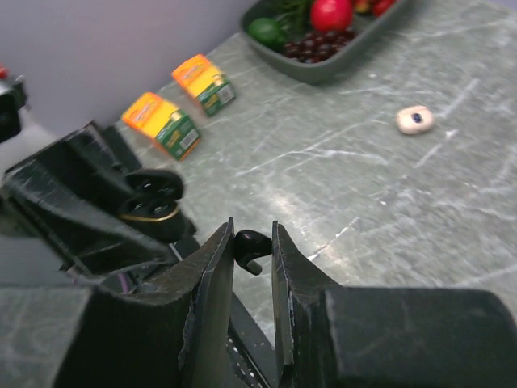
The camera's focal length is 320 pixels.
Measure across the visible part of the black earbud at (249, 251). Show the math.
Actual span ≈ 2.0 cm
Edge pixels: (241, 267), (259, 232)
Span in pixels = sqrt((259 - 241)^2 + (267 - 232)^2) = 39 px
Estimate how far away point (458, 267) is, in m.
0.41
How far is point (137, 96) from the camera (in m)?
0.72
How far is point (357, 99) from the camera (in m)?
0.57
